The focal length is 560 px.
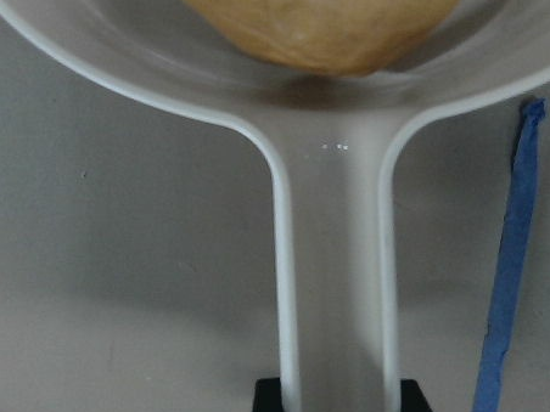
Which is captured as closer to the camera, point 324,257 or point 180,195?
point 324,257

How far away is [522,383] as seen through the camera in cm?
22.0

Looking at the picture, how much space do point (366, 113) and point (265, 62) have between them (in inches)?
1.96

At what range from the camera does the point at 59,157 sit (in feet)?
0.712

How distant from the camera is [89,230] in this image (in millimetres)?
221

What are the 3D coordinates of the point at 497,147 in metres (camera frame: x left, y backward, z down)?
(-0.082, -0.207, -0.022)

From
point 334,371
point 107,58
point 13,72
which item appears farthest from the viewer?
point 13,72

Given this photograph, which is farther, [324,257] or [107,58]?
[107,58]

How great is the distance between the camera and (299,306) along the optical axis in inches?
5.49

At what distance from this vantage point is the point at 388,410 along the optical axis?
0.133 m

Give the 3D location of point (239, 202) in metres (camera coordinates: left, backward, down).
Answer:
(0.014, -0.216, -0.001)

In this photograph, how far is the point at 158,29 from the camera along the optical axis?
7.27 inches

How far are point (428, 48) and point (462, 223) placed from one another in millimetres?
69

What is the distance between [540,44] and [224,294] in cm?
14.0

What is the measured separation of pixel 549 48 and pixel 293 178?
77 millimetres

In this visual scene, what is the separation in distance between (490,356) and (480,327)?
0.043 feet

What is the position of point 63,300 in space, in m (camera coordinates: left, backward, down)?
(0.083, -0.226, 0.038)

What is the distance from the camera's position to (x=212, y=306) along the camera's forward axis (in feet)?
0.730

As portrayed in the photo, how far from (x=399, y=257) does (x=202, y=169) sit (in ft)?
0.270

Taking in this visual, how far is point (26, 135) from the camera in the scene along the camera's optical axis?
21.6cm

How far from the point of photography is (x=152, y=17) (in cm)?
18.4

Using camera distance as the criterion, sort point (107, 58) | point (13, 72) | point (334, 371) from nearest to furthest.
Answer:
1. point (334, 371)
2. point (107, 58)
3. point (13, 72)
